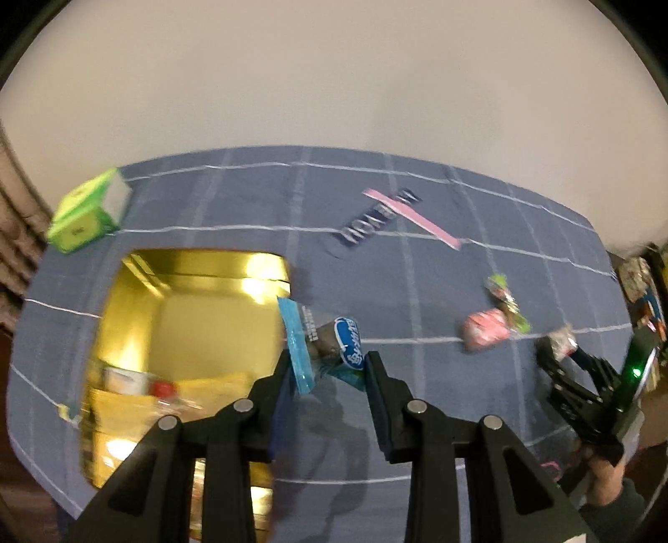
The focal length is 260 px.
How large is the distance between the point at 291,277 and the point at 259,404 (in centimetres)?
17.7

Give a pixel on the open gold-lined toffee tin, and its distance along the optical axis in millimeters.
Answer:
[183,267], 225 millimeters

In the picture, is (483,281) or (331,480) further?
(483,281)

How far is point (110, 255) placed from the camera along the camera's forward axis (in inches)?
9.73

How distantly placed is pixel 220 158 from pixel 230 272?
0.230 m

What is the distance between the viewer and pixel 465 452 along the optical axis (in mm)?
62

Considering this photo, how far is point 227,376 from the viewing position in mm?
192

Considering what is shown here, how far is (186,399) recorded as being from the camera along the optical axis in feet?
0.562

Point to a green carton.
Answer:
(85,213)

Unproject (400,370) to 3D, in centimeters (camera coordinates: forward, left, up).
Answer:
(21.1, -6.2, -7.3)

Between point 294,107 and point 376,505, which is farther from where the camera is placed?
point 294,107

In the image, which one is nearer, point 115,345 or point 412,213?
point 115,345

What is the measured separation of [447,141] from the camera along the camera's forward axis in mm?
332

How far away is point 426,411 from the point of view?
2.84 inches

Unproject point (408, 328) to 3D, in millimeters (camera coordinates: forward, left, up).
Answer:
(230, -73, -38)

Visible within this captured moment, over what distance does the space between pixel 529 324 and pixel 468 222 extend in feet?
0.513

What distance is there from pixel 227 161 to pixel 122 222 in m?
0.185

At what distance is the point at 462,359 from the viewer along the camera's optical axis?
0.710ft

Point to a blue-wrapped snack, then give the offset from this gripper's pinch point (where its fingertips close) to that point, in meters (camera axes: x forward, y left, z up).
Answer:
(329,346), offset (-0.021, 0.000, 0.009)

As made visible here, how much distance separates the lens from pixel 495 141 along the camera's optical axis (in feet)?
1.019
